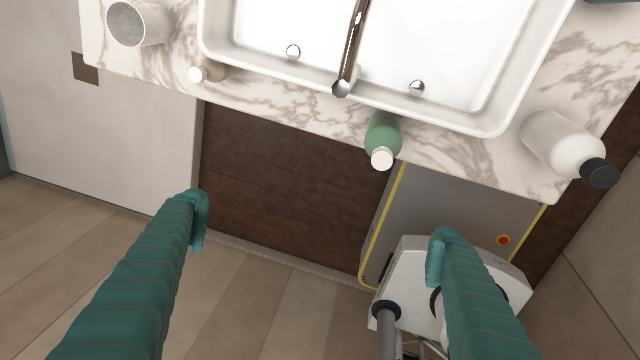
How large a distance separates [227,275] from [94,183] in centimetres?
86.2

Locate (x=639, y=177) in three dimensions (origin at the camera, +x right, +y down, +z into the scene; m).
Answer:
(1.179, -0.009, 1.247)

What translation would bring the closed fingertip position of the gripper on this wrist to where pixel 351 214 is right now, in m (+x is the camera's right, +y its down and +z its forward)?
(0.156, 0.121, 1.350)

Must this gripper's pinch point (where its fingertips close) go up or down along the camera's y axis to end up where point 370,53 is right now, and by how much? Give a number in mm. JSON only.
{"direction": "up", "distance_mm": 260}

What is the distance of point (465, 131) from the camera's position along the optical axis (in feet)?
1.62

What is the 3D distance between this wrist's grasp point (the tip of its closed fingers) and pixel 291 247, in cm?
154.8

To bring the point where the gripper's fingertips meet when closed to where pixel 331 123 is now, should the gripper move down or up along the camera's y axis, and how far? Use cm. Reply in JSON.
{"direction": "up", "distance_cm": 15.5}

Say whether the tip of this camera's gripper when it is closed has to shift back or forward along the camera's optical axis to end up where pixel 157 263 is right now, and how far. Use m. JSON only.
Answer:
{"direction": "back", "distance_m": 0.164}

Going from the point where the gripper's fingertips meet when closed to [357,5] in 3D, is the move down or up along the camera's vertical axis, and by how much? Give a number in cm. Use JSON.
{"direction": "up", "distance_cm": 23.7}

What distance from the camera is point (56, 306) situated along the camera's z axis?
4.249 feet

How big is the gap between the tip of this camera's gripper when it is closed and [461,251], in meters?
0.12

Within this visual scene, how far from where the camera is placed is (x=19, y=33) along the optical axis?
1472 mm

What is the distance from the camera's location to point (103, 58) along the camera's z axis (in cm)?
67.3

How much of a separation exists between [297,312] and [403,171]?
821mm

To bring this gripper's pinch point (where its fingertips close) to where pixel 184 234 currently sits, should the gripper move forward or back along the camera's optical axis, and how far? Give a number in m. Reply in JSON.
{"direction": "back", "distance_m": 0.110}

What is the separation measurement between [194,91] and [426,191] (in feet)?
2.85

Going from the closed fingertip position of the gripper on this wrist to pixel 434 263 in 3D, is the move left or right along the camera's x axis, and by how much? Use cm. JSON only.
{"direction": "right", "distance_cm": 8.9}

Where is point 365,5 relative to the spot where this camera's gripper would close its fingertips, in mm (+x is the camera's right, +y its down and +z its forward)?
(51, -237, 67)

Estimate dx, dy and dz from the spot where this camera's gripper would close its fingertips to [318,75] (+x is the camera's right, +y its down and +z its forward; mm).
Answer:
(-1, -218, 254)

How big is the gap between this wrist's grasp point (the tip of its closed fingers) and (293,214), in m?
1.43
